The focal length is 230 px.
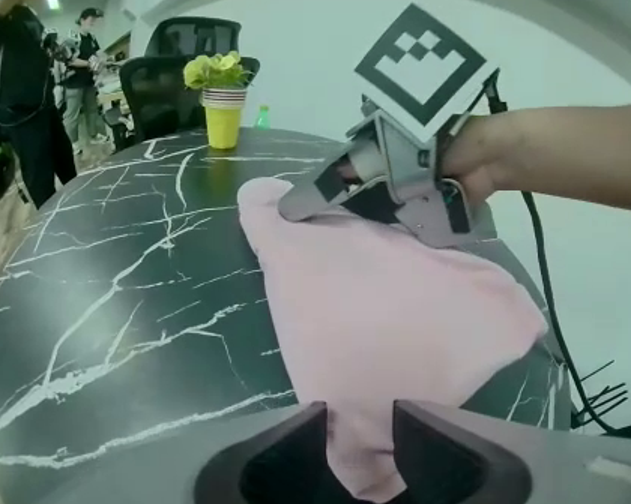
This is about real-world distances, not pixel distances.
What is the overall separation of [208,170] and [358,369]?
1.133ft

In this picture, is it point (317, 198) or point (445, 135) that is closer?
point (445, 135)

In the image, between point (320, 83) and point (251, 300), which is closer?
point (251, 300)

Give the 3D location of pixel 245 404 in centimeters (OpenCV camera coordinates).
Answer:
(-4.5, 8.9, 11.7)

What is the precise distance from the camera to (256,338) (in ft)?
0.50

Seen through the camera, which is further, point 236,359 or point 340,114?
point 340,114

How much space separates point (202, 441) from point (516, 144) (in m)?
0.22

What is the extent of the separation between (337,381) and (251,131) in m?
0.57

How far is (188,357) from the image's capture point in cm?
13.3

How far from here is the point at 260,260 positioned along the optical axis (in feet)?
0.61

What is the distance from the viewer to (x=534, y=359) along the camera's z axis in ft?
0.56

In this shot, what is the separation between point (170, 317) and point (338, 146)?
1.797 ft

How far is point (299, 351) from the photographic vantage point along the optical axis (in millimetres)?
133

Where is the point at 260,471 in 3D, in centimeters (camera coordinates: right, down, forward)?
(-2.1, 6.7, 5.2)

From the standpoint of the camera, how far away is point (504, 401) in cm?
13.1

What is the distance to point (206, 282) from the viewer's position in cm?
18.2

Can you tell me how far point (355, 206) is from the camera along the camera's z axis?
19.9 cm
